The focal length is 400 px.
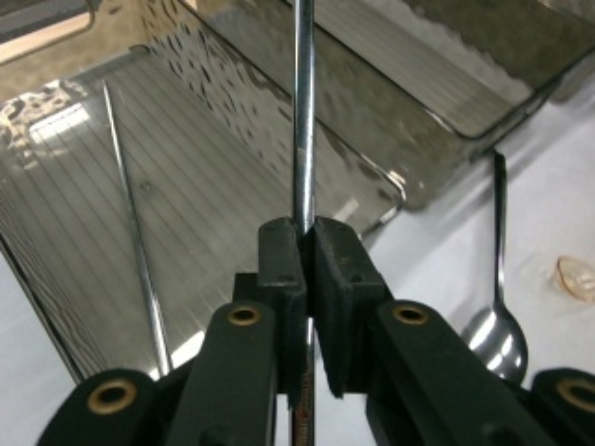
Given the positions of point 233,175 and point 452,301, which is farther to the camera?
point 233,175

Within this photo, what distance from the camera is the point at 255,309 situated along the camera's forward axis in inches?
2.82

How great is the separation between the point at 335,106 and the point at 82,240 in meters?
0.183

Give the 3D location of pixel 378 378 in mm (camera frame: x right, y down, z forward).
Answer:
(14, 27, 72)

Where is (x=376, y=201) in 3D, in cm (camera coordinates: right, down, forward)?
(3.9, -1.1, 20.6)

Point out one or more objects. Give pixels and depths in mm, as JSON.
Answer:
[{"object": "smoky plastic bin", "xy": [15, 251], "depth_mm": 157}, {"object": "thin metal chopstick", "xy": [302, 112], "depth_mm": 85}]

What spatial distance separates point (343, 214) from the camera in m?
0.237

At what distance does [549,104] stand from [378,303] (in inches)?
13.88

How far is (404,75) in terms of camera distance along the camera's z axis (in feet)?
1.132

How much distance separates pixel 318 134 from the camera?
0.214 metres

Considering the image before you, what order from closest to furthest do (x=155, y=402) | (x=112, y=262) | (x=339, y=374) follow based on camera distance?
(x=155, y=402) → (x=339, y=374) → (x=112, y=262)

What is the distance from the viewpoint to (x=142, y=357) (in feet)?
0.679

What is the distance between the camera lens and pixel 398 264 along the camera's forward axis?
0.256m

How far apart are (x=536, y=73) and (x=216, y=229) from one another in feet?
0.862

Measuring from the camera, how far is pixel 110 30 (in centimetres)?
30.1

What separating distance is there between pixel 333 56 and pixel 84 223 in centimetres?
18.5

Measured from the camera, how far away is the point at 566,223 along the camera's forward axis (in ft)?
0.942
